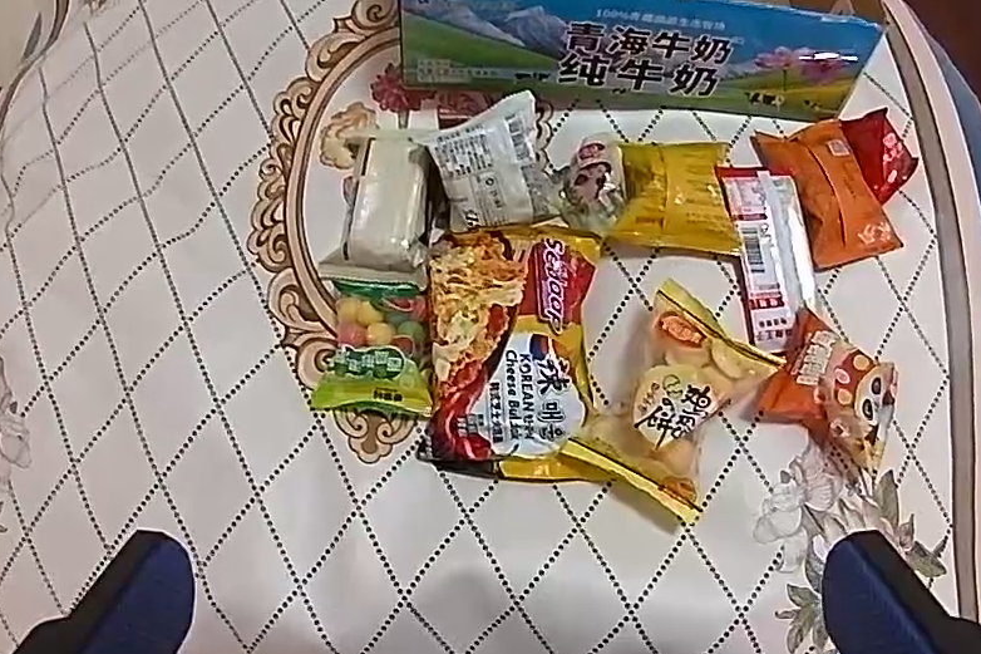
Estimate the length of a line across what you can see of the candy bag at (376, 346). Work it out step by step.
Real size ≈ 7.0 cm
Edge pixels: (371, 409), (382, 272)
Apparent size = √((382 - 371)² + (409 - 272)²) = 137 px
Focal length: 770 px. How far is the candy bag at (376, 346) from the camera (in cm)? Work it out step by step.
Distance = focal length × real size / apparent size = 770 × 7.0 / 137 = 39.3 cm
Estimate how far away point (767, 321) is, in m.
0.365
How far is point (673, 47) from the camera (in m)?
0.366
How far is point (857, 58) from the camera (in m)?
0.366
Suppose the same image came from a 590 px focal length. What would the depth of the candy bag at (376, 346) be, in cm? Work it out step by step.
Distance = focal length × real size / apparent size = 590 × 7.0 / 137 = 30.1 cm
